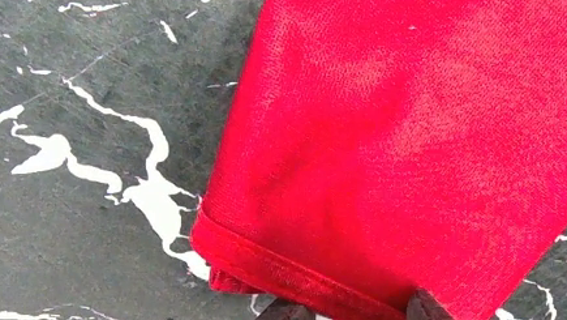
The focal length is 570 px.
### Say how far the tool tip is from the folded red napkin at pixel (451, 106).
~5 cm

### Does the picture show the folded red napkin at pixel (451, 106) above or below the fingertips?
above

